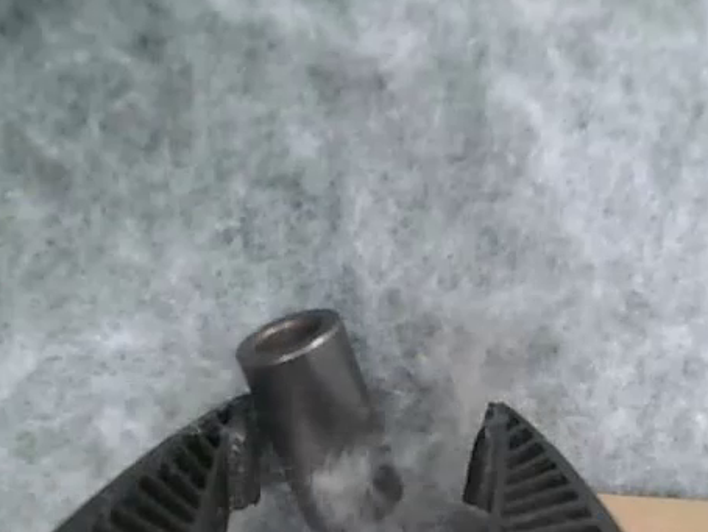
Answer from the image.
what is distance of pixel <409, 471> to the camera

0.141 meters

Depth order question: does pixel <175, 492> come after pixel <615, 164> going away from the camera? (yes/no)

no

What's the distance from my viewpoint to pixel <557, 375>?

0.149 meters

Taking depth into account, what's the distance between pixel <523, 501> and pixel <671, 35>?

0.099 meters

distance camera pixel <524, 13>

0.134 meters

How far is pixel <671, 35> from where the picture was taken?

0.146 meters

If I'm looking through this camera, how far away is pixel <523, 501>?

0.101 meters

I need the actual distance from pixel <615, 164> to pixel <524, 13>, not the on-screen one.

0.036 meters

